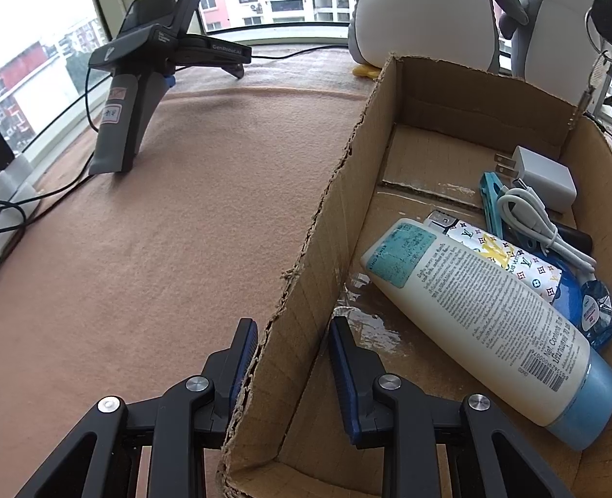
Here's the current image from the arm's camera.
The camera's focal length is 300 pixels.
Identify whichever of pixel (388, 195) and pixel (170, 382) lies farther from the camera. Answer: pixel (388, 195)
Distance of pixel (382, 327) from the lens? A rough figure will do. Answer: 126 mm
depth of pixel (403, 84)
A rough figure will do. Answer: 193 mm
Give me the depth of pixel (123, 91). A rough figure will do. Answer: 196 mm
What is the depth value of pixel (135, 49)? A rough figure will do. Answer: 175 mm
Checking: how far is pixel (195, 481) from my camera right now? A rough figure will do. Answer: 44 mm
Distance, pixel (123, 91) to pixel (382, 327)? A rough figure will do. Answer: 264 mm
